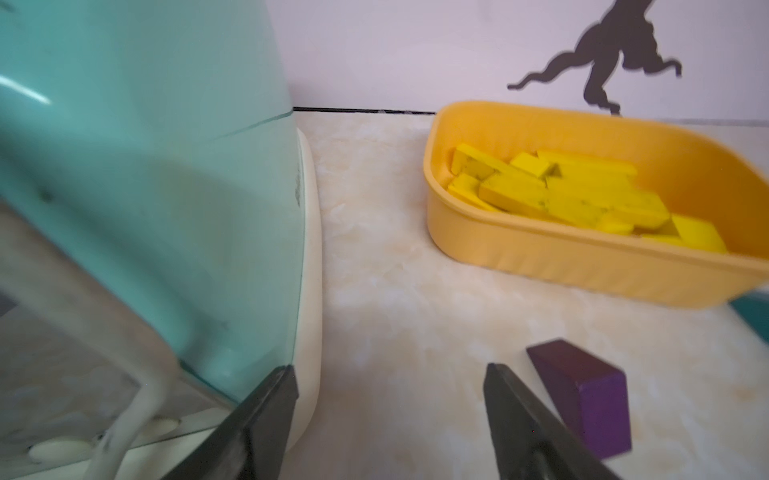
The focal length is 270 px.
For the TCP to aim directly at the yellow block at pixel [530, 164], the required in-plane correction is 14 centimetres right and 2 centimetres up.
Before approaching the orange-yellow tub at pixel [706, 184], the arm must first move 28 centimetres right and 2 centimetres up.
The purple block at pixel [586, 385] lies at roughly 14 centimetres from the camera.
To face the purple block at pixel [586, 385] head-on, the hand should translate 10 centimetres right and 4 centimetres down.
The yellow block at pixel [530, 164] has a depth from the camera of 26 centimetres.
In the gripper's forward direction, the gap from the tips to the orange-yellow tub measures 16 centimetres.
